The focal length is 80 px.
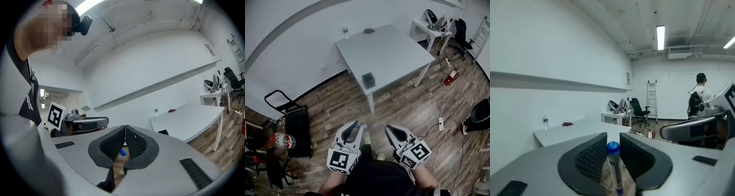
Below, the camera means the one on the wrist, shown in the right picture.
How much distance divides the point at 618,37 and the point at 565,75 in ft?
7.02

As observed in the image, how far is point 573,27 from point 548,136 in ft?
5.45

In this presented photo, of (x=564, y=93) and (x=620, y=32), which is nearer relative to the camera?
(x=564, y=93)

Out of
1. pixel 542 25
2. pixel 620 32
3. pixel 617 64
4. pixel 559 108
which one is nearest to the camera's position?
pixel 542 25

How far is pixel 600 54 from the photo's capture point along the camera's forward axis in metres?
1.76

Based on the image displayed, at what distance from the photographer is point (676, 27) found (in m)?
1.61

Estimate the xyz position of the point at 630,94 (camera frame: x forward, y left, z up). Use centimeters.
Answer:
(399.9, -84.6, 15.8)

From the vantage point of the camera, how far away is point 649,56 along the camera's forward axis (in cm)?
365.7

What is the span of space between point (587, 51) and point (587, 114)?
125.1cm

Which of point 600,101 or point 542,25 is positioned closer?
point 542,25

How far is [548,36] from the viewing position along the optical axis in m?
0.76

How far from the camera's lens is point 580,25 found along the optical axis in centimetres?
118.4

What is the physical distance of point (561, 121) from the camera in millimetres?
1183

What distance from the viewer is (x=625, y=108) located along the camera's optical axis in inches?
86.36

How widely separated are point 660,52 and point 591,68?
3.28 m

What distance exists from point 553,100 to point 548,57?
0.59 m

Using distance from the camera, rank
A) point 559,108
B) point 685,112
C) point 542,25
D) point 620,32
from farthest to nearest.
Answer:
point 685,112 → point 620,32 → point 559,108 → point 542,25

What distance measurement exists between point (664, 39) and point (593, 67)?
108.62 inches

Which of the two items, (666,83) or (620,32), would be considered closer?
(620,32)

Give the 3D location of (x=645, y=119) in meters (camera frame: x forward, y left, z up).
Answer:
(3.751, -1.518, -0.997)

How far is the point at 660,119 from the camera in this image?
3.58m

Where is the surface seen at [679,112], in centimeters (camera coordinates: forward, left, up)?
(319.7, -296.8, -67.7)

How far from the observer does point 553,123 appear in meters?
1.06
